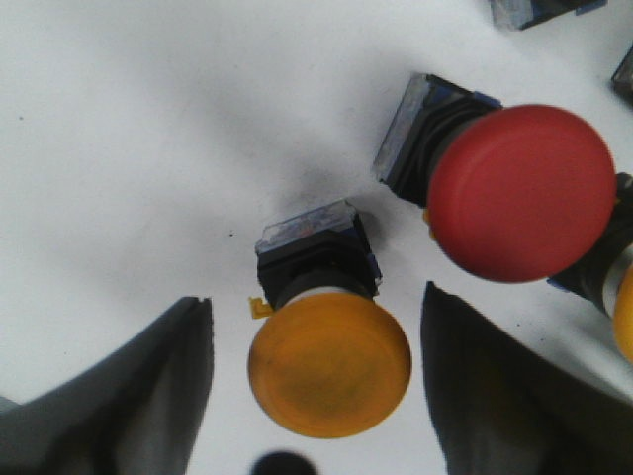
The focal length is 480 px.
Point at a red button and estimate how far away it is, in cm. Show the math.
Position in the image: (521, 190)
Edge pixels: (429, 206), (614, 181)
Span in pixels = sqrt((614 - 429)**2 + (206 - 181)**2) = 187 px
True span ~ 3.7 cm
Depth = focal length * true span / span in pixels = 480 * 3.7 / 187 = 9.5 cm
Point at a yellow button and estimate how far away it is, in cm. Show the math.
Position in the image: (330, 356)
Edge pixels: (248, 365), (410, 365)
Span in pixels = 410 - 248 = 162 px
True span ~ 3.7 cm
Depth = focal length * true span / span in pixels = 480 * 3.7 / 162 = 11.0 cm
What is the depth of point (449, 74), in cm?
16.4
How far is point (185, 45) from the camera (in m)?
0.16
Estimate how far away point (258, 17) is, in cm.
15.5
